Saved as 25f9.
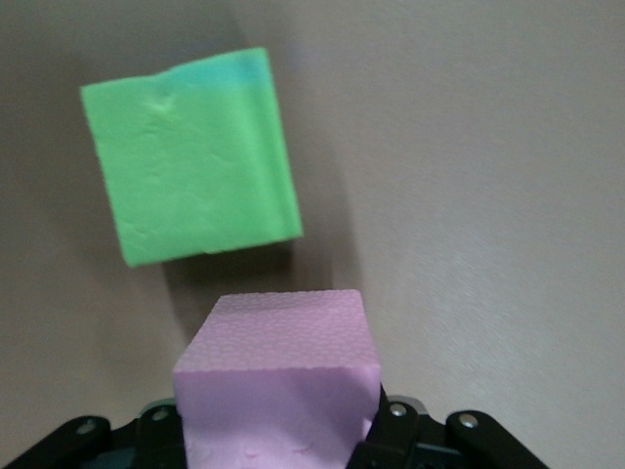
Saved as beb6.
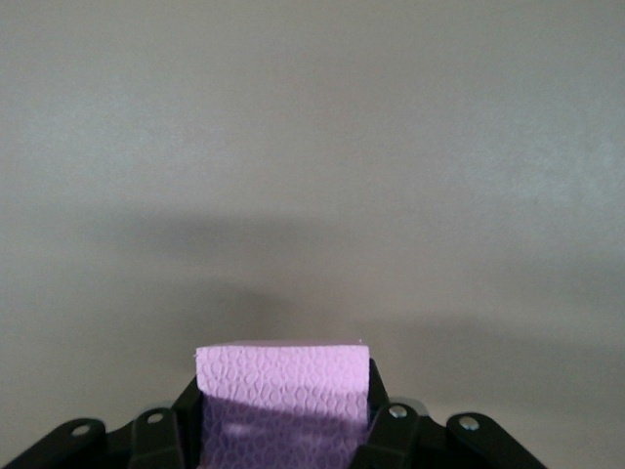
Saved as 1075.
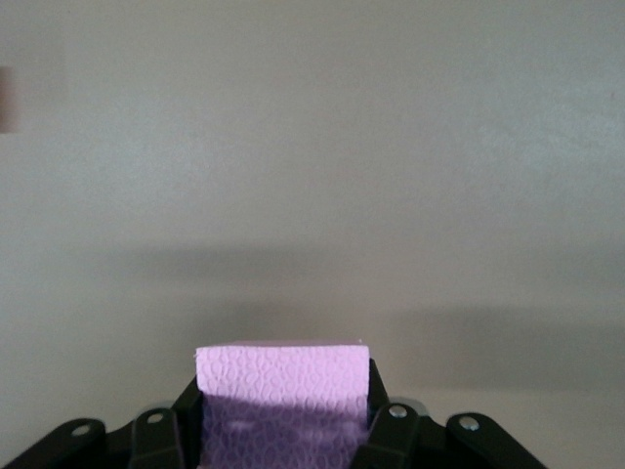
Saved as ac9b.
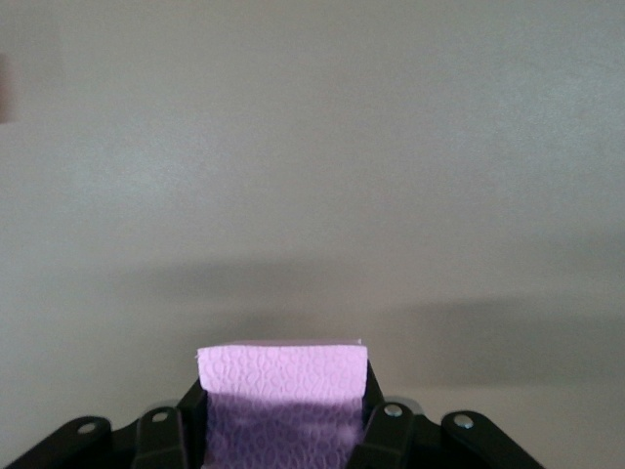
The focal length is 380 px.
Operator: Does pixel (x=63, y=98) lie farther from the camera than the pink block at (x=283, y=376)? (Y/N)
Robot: Y.
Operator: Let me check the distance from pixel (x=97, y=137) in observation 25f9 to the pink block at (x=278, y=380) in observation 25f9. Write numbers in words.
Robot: Nine centimetres.
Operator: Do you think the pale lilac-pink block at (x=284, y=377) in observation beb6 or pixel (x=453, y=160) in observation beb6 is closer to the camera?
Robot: The pale lilac-pink block at (x=284, y=377) in observation beb6.
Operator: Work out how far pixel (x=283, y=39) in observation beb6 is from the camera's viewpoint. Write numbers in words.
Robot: Twenty-seven centimetres.
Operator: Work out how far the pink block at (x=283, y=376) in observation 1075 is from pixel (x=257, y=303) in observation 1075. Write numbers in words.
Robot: Twenty-two centimetres.
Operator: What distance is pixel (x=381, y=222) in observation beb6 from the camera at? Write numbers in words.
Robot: Twenty-eight centimetres.
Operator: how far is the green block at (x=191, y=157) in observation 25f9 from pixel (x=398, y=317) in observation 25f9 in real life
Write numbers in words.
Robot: Thirteen centimetres.
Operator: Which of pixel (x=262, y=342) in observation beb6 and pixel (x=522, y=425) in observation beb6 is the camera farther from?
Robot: Pixel (x=522, y=425) in observation beb6.
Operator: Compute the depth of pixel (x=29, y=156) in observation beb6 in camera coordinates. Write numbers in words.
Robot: Thirty-one centimetres.
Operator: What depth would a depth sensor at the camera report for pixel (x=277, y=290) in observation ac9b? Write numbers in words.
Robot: Thirty-two centimetres.
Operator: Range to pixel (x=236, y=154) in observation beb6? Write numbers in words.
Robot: Twenty-nine centimetres.
